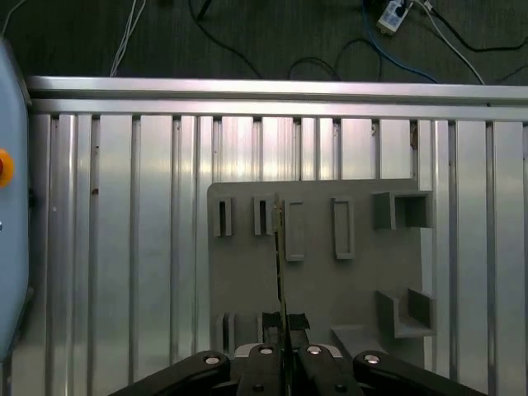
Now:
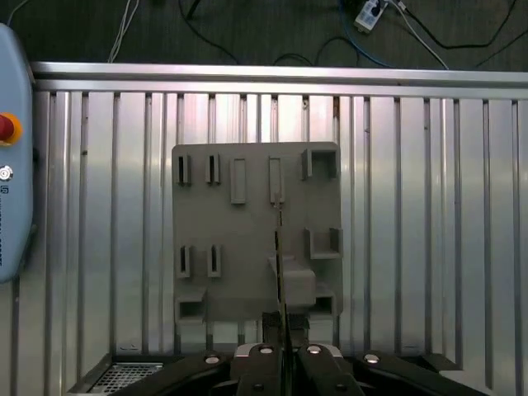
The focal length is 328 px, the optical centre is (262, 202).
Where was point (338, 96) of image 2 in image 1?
[416, 119]
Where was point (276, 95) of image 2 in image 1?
[339, 118]
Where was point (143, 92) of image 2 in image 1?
[170, 115]
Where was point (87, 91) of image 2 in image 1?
[98, 114]
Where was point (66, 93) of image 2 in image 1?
[71, 116]
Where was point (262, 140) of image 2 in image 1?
[322, 177]
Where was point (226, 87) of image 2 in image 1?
[274, 109]
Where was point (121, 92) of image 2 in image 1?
[142, 115]
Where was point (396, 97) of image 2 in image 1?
[488, 121]
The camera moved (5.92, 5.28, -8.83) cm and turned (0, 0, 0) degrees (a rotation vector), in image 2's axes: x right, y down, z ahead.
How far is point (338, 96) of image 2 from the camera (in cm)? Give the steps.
Same point in image 1: (416, 119)
Lens distortion: small
Corrected for the turn = (416, 119) rotated by (0, 0, 0) degrees = (416, 119)
Shift in x = 416 - 338 = 78 px
Pixels from centre = 416 - 262 = 154 px
Depth = (focal length * move right - pixels from centre * move ahead) / shift = (328 * 5.92 - 154 * (-8.83)) / 78 = (1941.76 - (-1359.82)) / 78 = 3301.58 / 78 = 42.3 cm
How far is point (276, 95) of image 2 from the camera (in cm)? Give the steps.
Same point in image 1: (339, 118)
Lens distortion: small
Corrected for the turn = (339, 118) rotated by (0, 0, 0) degrees = (339, 118)
Shift in x = 339 - 276 = 63 px
Pixels from centre = 339 - 262 = 77 px
Depth = (focal length * move right - pixels from centre * move ahead) / shift = (328 * 5.92 - 77 * (-8.83)) / 63 = (1941.76 - (-679.91)) / 63 = 2621.67 / 63 = 41.6 cm
